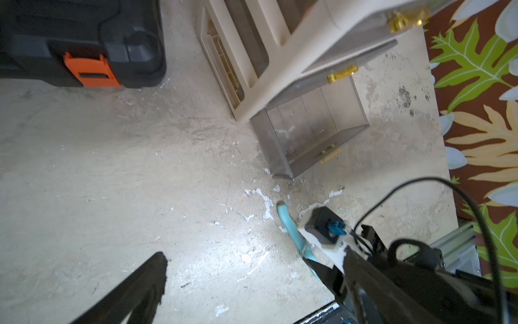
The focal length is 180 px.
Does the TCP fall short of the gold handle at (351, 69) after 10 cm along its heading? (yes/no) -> Yes.
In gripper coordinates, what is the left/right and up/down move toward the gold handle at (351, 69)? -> The gripper should go 4.5 in to the right and 3.2 in up.
